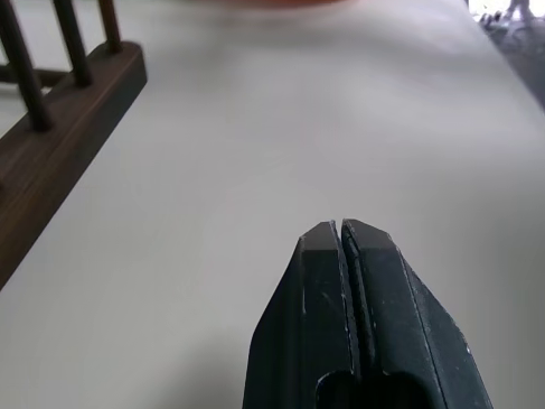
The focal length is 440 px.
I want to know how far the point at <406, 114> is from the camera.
23.5 cm
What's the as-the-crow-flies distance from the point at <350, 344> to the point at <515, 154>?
19.3 cm
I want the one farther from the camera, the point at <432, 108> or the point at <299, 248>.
The point at <432, 108>
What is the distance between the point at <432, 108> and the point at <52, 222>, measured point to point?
19.6 cm
